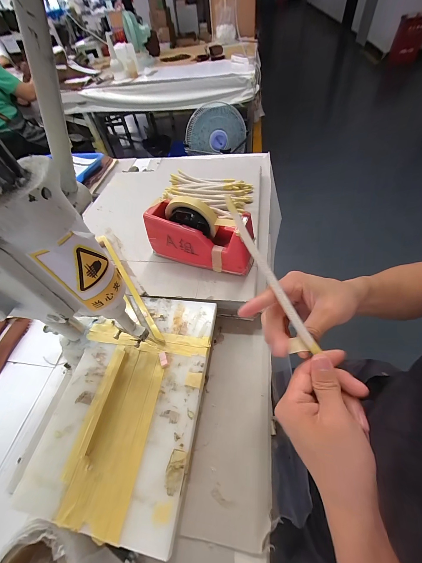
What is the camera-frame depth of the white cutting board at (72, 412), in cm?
33.2
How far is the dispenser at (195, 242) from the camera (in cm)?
42.5
